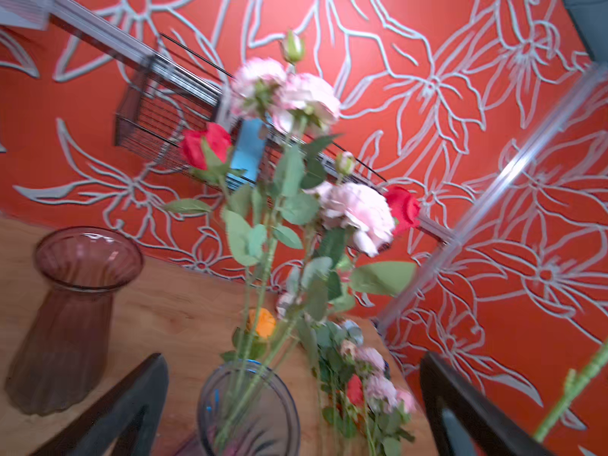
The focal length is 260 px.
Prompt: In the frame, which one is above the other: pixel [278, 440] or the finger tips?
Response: the finger tips

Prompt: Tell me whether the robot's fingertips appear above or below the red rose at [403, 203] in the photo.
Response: below

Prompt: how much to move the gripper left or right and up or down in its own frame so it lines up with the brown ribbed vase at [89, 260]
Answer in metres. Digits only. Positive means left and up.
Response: [0.242, -0.092]

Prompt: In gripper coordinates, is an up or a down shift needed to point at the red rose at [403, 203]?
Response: down

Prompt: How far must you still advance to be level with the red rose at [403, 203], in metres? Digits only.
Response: 0.204

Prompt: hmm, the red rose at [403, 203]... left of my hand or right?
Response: right

